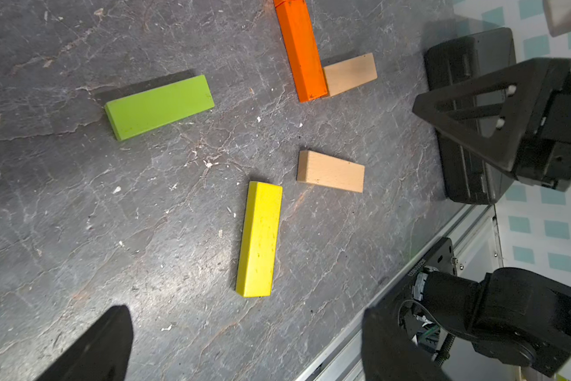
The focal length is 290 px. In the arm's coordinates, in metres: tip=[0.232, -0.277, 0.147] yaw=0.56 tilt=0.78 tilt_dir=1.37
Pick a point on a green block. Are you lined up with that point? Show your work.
Green block: at (142, 112)
Spot straight below the gripper: (136, 246)
Offset right in the image: about -0.001 m
Offset up in the image: about 0.087 m
Image right, in the arm's axes = (cos(yaw), sin(yaw)) = (cos(0.56), sin(0.56)) = (0.847, 0.531)
Image up, in the arm's axes = (-sin(yaw), cos(yaw)) = (-0.531, 0.847)
Move = offset right * image right + offset up * image up = -0.001 * (0.847, 0.531) + 0.087 * (-0.531, 0.847) = (-0.047, 0.073) m
New position = tip + move = (0.232, -0.277) + (-0.047, 0.073) = (0.185, -0.204) m
Length of the move = sqrt((-0.047)^2 + 0.073^2) = 0.087 m
Lined up (within 0.02 m)? 0.087 >= 0.02, so no
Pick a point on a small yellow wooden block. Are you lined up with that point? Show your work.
Small yellow wooden block: at (256, 266)
Spot straight below the gripper: (136, 246)
Offset right in the image: about 0.094 m
Offset up in the image: about -0.025 m
Image right, in the arm's axes = (cos(yaw), sin(yaw)) = (cos(0.56), sin(0.56)) = (0.847, 0.531)
Image up, in the arm's axes = (-sin(yaw), cos(yaw)) = (-0.531, 0.847)
Move = offset right * image right + offset up * image up = 0.094 * (0.847, 0.531) + (-0.025) * (-0.531, 0.847) = (0.093, 0.029) m
New position = tip + move = (0.232, -0.277) + (0.093, 0.029) = (0.325, -0.248) m
Length of the move = sqrt(0.093^2 + 0.029^2) = 0.097 m
Lined up (within 0.02 m)? 0.097 >= 0.02, so no
